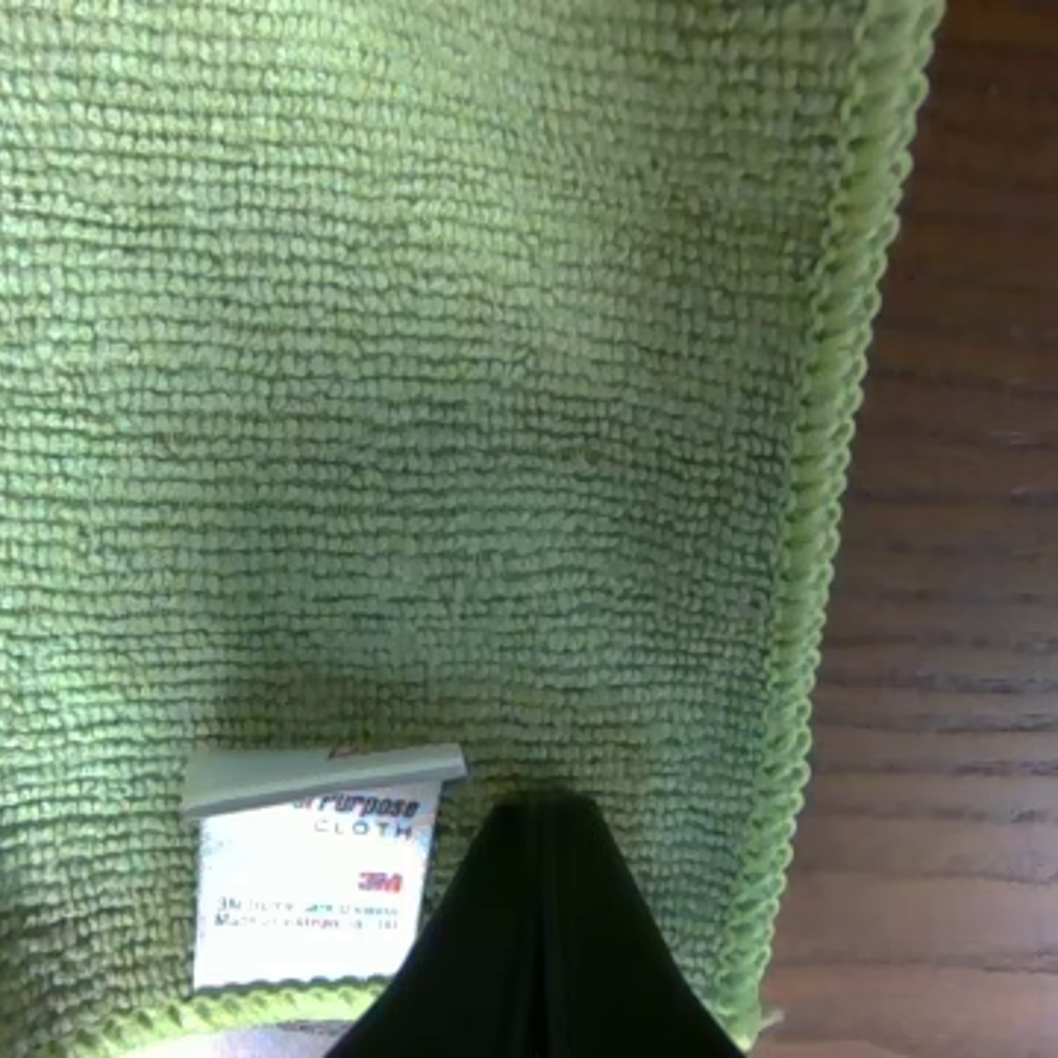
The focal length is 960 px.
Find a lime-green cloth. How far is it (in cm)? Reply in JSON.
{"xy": [230, 357], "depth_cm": 7.7}
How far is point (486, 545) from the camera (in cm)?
8.3
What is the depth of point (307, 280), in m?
0.076
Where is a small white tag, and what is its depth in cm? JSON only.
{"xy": [310, 894], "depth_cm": 8.9}
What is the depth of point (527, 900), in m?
0.075
